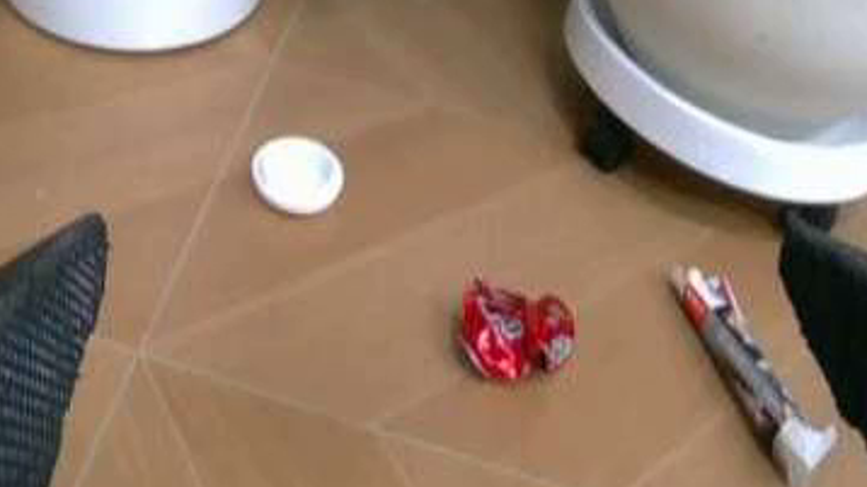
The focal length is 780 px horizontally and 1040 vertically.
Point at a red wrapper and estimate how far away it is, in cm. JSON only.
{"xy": [517, 333], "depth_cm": 66.0}
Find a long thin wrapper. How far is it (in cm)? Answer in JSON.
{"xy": [756, 376], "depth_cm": 67.6}
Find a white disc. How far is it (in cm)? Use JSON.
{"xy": [301, 173], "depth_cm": 80.1}
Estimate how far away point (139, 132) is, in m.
0.831
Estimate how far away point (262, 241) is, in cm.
75.3
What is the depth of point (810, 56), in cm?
73.3
